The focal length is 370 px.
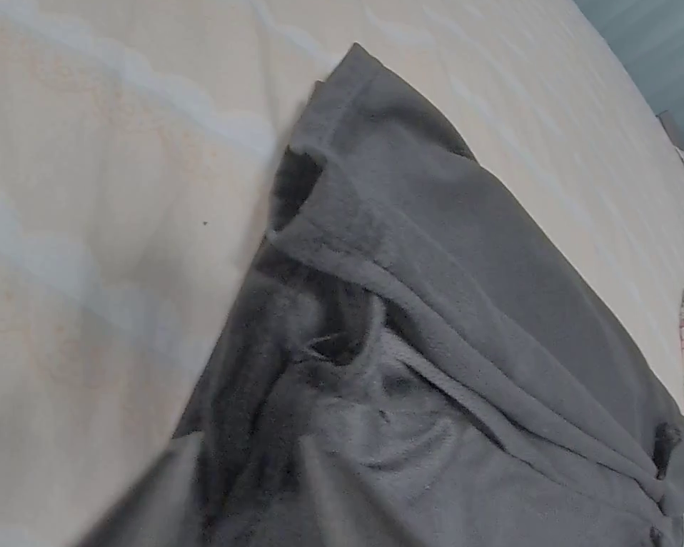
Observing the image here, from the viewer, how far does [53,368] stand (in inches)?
3.03

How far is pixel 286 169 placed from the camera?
136 millimetres

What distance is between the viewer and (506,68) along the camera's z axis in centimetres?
30.7

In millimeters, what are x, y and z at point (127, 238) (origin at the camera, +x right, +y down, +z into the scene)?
(-64, -10, 98)

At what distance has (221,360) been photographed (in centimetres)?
10.9

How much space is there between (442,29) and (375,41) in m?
0.096

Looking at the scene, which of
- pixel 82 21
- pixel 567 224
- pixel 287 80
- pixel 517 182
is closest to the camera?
pixel 82 21

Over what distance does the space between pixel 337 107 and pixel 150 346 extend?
0.398 ft

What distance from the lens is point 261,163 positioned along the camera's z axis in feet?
0.436

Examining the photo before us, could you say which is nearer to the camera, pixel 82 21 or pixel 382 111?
pixel 82 21

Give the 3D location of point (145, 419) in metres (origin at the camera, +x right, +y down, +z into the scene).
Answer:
(-0.052, 0.041, 0.088)

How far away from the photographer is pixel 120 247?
0.317 feet

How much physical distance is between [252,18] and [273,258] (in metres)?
0.124

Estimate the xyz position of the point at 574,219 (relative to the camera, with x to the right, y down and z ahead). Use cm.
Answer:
(19.3, -4.1, 29.0)

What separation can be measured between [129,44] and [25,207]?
80mm

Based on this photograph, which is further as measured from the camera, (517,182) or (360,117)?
(517,182)

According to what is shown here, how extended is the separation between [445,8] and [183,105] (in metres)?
0.277

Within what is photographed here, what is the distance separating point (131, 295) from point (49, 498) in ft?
0.199

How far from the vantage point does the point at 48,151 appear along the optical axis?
89mm

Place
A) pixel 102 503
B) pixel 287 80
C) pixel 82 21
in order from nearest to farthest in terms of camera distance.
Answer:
pixel 102 503 < pixel 82 21 < pixel 287 80

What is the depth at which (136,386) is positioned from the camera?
0.293ft

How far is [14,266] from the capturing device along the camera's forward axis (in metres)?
0.077

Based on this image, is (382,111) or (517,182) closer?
(382,111)
